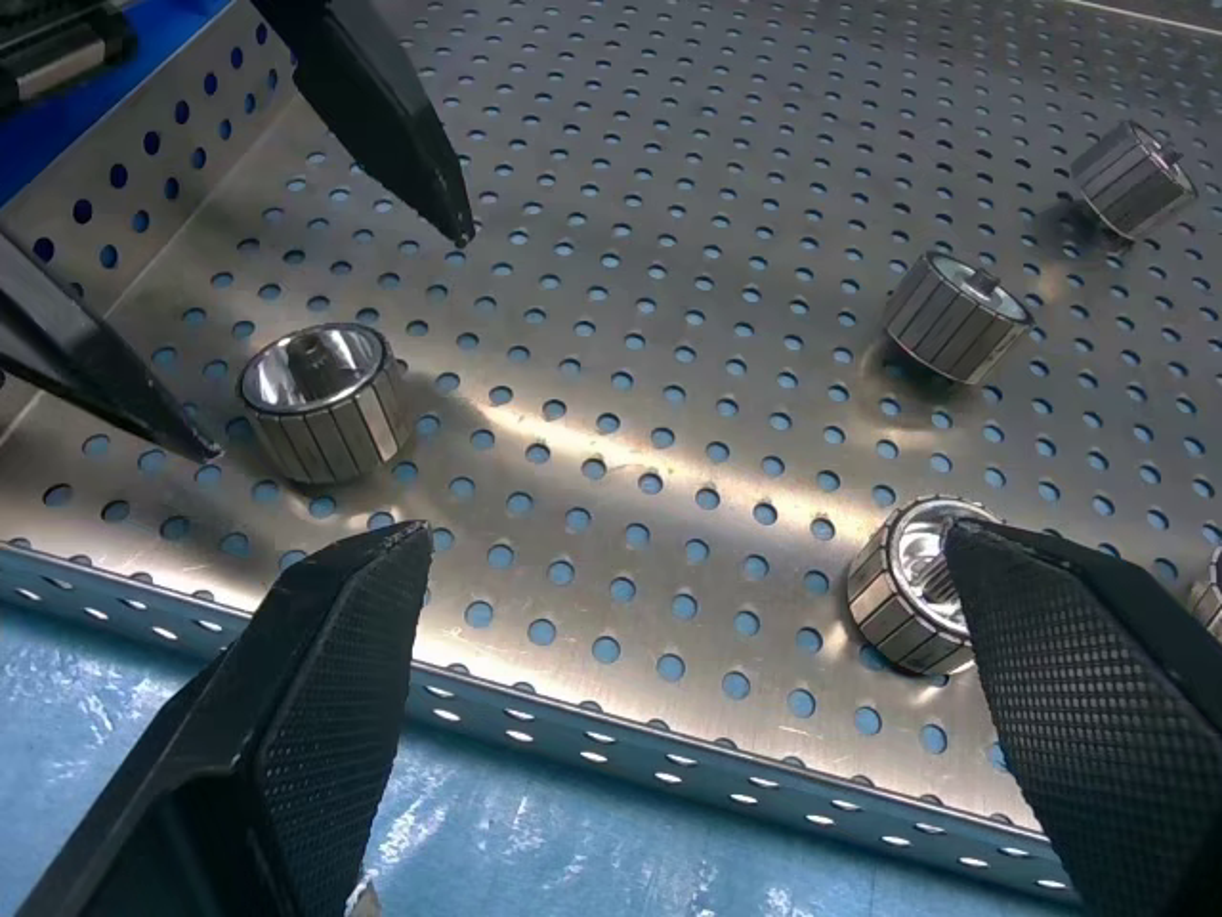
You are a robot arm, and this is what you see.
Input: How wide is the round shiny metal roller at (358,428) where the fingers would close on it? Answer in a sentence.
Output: The true width of the round shiny metal roller at (358,428) is 37 millimeters.
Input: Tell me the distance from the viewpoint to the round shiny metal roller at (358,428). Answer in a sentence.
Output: From the viewpoint of this photo, the round shiny metal roller at (358,428) is 184 millimeters away.
